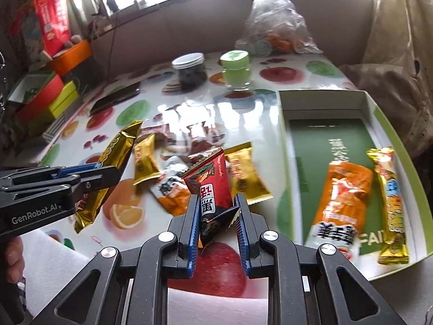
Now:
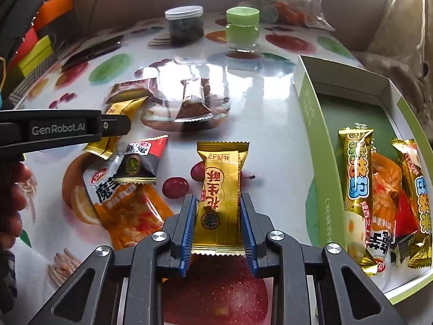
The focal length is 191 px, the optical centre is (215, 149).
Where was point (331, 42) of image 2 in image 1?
[320, 65]
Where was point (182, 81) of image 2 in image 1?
[187, 127]
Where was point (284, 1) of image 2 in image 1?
[275, 33]
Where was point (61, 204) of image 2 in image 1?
[102, 218]
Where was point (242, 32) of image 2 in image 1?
[236, 74]
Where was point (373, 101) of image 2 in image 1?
[352, 115]
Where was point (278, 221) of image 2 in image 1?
hidden
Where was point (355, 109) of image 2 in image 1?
[332, 127]
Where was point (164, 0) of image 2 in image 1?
[172, 44]
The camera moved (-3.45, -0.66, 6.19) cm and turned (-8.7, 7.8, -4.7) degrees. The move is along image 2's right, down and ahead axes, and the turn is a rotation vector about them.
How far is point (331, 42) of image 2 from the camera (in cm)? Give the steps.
In image 1: (320, 65)
Lens distortion: too large to triangulate
Estimated depth: about 31.2 cm
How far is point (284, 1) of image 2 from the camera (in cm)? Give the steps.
In image 1: (275, 33)
Lens distortion: too large to triangulate
Estimated depth: about 32.0 cm
